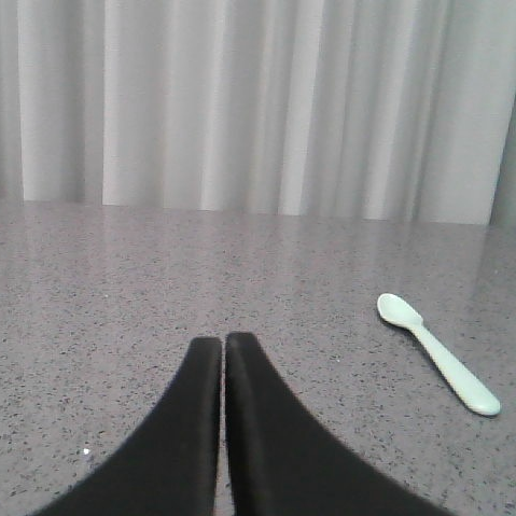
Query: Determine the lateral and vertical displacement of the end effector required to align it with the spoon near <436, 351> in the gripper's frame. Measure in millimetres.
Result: In the gripper frame, pointing the fingers straight at the spoon near <436, 351> calls for a shift of 163 mm to the right and 154 mm down.
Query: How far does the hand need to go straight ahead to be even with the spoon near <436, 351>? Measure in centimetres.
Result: Moving straight along its axis, the tool tip reaches the level of the spoon near <436, 351> after 23 cm.
